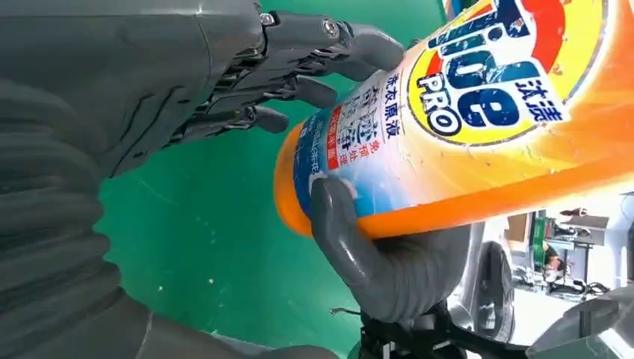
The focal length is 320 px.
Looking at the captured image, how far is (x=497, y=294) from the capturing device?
588 millimetres

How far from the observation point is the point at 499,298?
587 mm

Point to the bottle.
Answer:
(478, 127)
